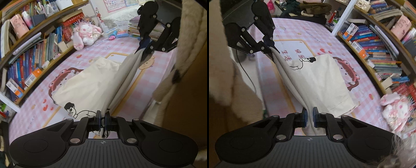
What's the spatial distance between the spot at pixel (x=53, y=52) and the pink checked mat seen at (x=38, y=103)? Tell me briefly.

Best guess: 395 millimetres.

Which is more close to camera, the pink checked mat seen at (x=38, y=103) or the spot at pixel (x=138, y=88)? Answer in a sentence.

Pretty sure it's the spot at pixel (x=138, y=88).

Find the real distance, not the image one, between the spot at pixel (x=138, y=88) and the spot at pixel (x=122, y=60). Tell me briefly.

Looks like 170 millimetres.

Depth of the spot at pixel (x=122, y=60) from the viewer? Answer in a sentence.

The camera is 398 millimetres from the spot at pixel (x=122, y=60).

Out of the spot at pixel (x=53, y=52) and the spot at pixel (x=123, y=160), which is closer in? Answer in a sentence.

The spot at pixel (x=123, y=160) is closer.

If you measured from the camera, would the spot at pixel (x=109, y=100) or the spot at pixel (x=142, y=97) be closer? Answer in a sentence.

The closer one is the spot at pixel (x=109, y=100).

Checking: how far is the spot at pixel (x=125, y=145) from my camera right now? Tell me briefly.

Depth: 55 millimetres.

